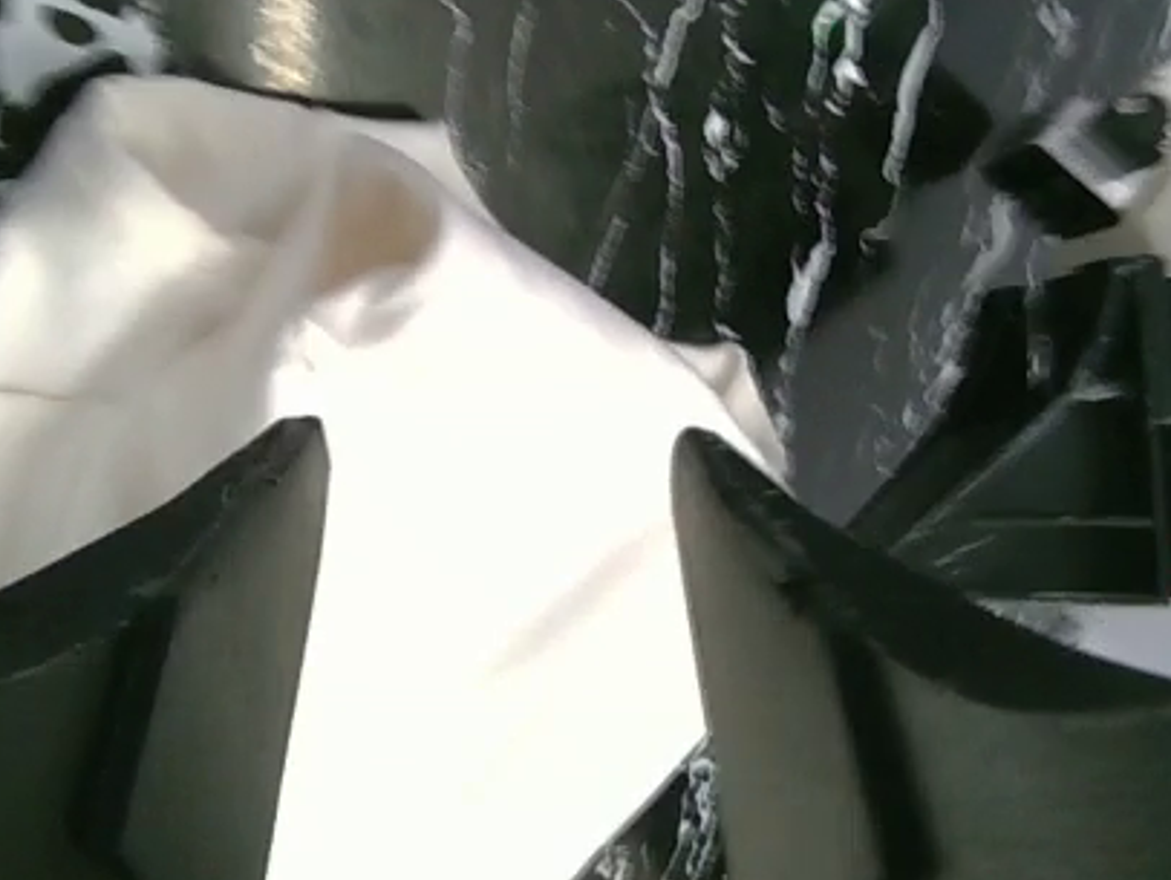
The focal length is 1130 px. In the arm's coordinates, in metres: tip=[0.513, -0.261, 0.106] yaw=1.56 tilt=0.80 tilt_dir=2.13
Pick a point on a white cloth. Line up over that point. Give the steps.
White cloth: pixel (209, 266)
Going straight down, the gripper lands at: (318, 332)
Gap right in the image ≈ -0.006 m
Gap up in the image ≈ 0.004 m
Image right, in the arm's axes = (cos(yaw), sin(yaw)) = (cos(1.56), sin(1.56)) = (0.011, 1.000)
Image up, in the arm's axes = (-sin(yaw), cos(yaw)) = (-1.000, 0.011)
Move = gap right * image right + gap up * image up = -0.006 * (0.011, 1.000) + 0.004 * (-1.000, 0.011) = (-0.004, -0.006) m
Target = tip + move = (0.513, -0.261) + (-0.004, -0.006) = (0.509, -0.267) m
Distance to move = sqrt((-0.004)^2 + (-0.006)^2) = 0.007 m
Already lined up (within 0.02 m)? 0.007 < 0.02, so yes
